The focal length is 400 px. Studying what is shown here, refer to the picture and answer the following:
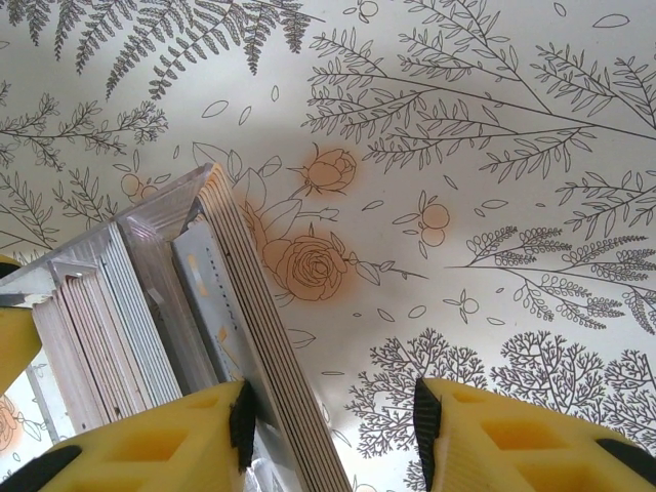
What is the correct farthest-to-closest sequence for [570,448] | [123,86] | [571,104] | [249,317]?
[123,86] > [571,104] > [249,317] > [570,448]

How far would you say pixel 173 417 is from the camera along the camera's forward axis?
7.1 centimetres

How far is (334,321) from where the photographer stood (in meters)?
0.16

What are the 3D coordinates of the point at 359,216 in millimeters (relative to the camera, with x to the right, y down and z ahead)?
(11, -11, 159)

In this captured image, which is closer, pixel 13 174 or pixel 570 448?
pixel 570 448

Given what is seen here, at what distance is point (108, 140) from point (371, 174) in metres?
0.12

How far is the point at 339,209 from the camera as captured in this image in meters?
0.16

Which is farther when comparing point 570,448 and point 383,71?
point 383,71

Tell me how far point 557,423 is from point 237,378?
0.07 m

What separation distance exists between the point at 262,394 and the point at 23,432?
171mm

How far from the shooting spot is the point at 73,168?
178 mm

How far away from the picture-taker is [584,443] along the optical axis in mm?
61

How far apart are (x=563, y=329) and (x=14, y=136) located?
24.9 centimetres

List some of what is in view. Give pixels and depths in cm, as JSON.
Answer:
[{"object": "rack", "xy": [103, 267], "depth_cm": 10.6}]

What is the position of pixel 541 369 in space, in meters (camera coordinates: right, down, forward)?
(0.080, 0.047, 0.150)

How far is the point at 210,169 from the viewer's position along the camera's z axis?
0.10 meters

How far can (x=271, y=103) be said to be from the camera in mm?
163

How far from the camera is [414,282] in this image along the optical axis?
0.514 feet
